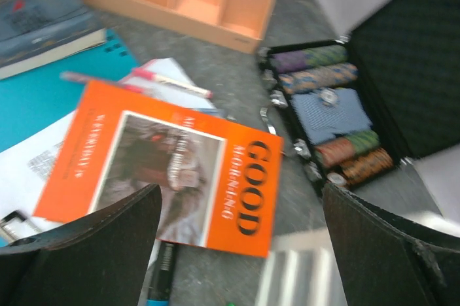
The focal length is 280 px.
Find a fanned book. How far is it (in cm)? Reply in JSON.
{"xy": [27, 31], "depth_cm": 37.0}
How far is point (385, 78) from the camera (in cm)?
56.6
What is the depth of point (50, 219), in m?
0.296
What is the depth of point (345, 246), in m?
0.117
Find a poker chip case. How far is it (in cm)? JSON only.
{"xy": [437, 85], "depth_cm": 50.4}
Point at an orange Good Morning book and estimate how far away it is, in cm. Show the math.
Pixel: (141, 142)
Opposite edges: (62, 149), (276, 186)
Apparent size = sqrt((276 - 62)^2 + (186 - 149)^2) = 217 px
True size ≈ 26.9 cm
Distance from the camera = focal length * true size / apparent size = 280 * 26.9 / 217 = 34.7 cm
